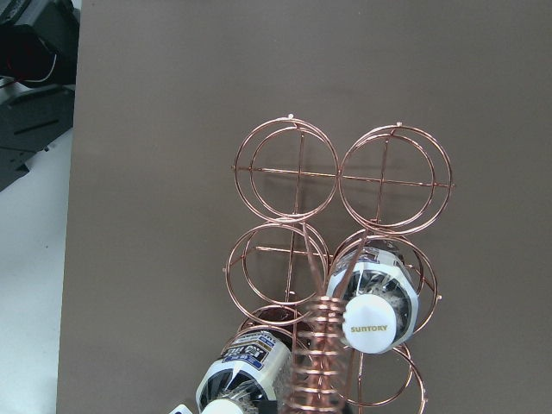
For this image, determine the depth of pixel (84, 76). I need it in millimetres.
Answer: roughly 458 mm
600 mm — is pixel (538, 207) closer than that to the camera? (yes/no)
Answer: yes
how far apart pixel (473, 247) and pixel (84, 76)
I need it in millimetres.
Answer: roughly 478 mm
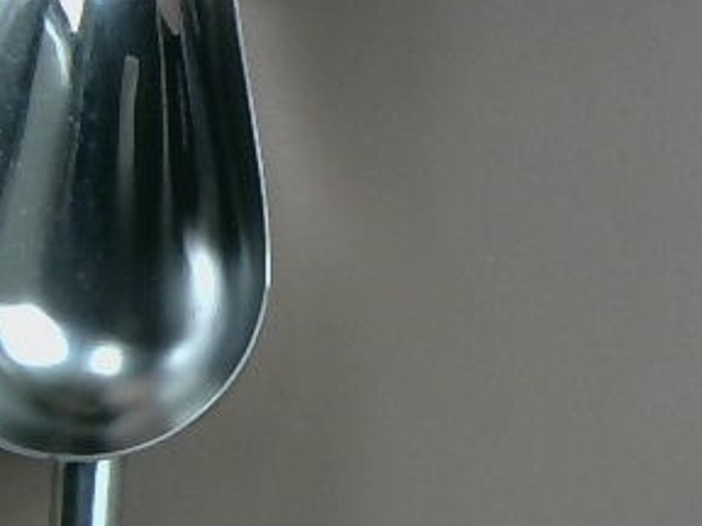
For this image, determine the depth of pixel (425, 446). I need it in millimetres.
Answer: roughly 351 mm
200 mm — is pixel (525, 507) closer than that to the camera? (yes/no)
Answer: no
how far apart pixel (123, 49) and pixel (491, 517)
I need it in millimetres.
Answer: roughly 178 mm
